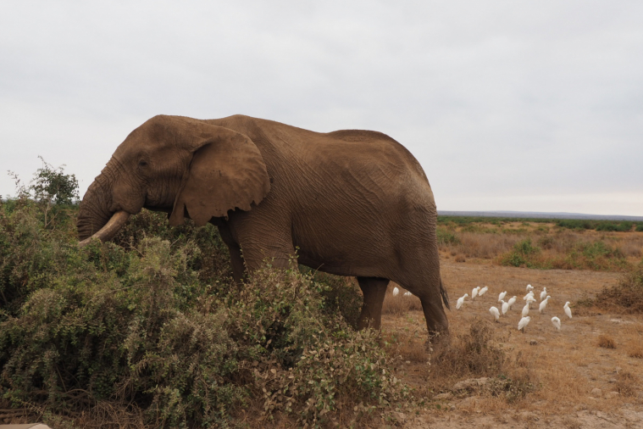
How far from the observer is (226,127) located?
5718mm

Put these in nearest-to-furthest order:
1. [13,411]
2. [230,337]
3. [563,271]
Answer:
[13,411] → [230,337] → [563,271]

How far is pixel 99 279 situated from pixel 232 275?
8.35ft

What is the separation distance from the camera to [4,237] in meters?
4.08

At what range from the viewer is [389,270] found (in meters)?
6.08

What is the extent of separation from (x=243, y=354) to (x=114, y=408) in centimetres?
111

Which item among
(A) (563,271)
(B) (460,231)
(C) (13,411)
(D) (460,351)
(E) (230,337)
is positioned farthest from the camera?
(B) (460,231)

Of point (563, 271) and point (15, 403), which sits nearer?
point (15, 403)

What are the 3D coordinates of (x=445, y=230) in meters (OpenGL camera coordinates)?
(8.46, -1.07, -30.91)

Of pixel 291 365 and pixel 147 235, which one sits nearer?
pixel 291 365

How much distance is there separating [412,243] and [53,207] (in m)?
5.28

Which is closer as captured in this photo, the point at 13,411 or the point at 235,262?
the point at 13,411

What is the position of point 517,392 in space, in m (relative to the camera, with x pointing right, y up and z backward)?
(2.06, -1.87, -4.74)

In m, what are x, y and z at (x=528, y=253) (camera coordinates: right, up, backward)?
(8.36, -1.59, -18.21)

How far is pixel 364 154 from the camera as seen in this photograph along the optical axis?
6.02 meters

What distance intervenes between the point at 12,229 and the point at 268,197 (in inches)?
101

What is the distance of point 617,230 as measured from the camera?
147 feet

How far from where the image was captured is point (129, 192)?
5.23m

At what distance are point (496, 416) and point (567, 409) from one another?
2.73ft

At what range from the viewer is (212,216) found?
17.6 feet

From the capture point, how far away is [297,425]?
385cm

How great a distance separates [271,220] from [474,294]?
23.4 feet

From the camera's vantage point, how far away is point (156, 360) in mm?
3579
